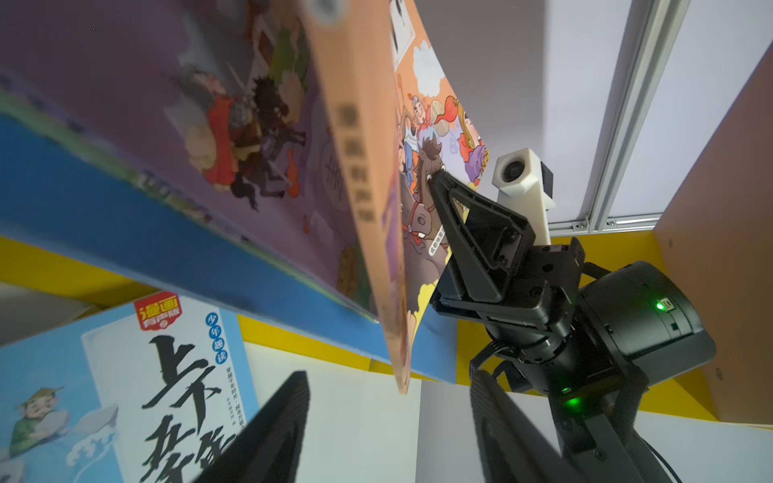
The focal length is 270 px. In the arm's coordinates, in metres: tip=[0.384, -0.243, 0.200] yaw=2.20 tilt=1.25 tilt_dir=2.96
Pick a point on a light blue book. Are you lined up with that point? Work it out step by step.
Light blue book: at (127, 391)
Going straight down, the gripper lands at: (138, 352)
Offset right in the picture ≈ -0.002 m
Offset up in the picture ≈ -0.020 m
Picture right, in the arm's axes = (cos(yaw), sin(yaw)) = (cos(2.20), sin(2.20)) = (-0.589, 0.808)
Picture up, in the arm's axes = (-sin(yaw), cos(yaw)) = (-0.808, -0.589)
Move = offset right × picture right + offset up × picture up = -0.002 × (-0.589, 0.808) + (-0.020) × (-0.808, -0.589) = (0.017, 0.010) m
Goal = tip + move = (0.384, -0.243) + (0.017, 0.010) = (0.401, -0.233) m
Length of the move = √(0.017² + 0.010²) = 0.01972 m
Lined up (within 0.02 m)? 0.01972 < 0.02, so yes
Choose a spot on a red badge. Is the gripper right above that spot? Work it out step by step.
Red badge: at (159, 309)
Going straight down, the gripper lands at: (138, 352)
Offset right in the picture ≈ 0.007 m
Offset up in the picture ≈ 0.023 m
Picture right, in the arm's axes = (cos(yaw), sin(yaw)) = (cos(2.20), sin(2.20)) = (-0.589, 0.808)
Picture up, in the arm's axes = (-sin(yaw), cos(yaw)) = (-0.808, -0.589)
Move = offset right × picture right + offset up × picture up = 0.007 × (-0.589, 0.808) + 0.023 × (-0.808, -0.589) = (-0.023, -0.008) m
Goal = tip + move = (0.384, -0.243) + (-0.023, -0.008) = (0.361, -0.251) m
Length of the move = √((-0.023)² + (-0.008)²) = 0.024 m
Lined up (within 0.02 m)? 0.024 ≥ 0.02, so no
